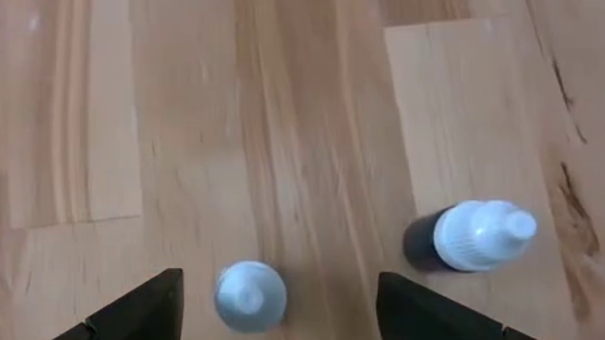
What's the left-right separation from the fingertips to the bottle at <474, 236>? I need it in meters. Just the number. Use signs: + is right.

0.041

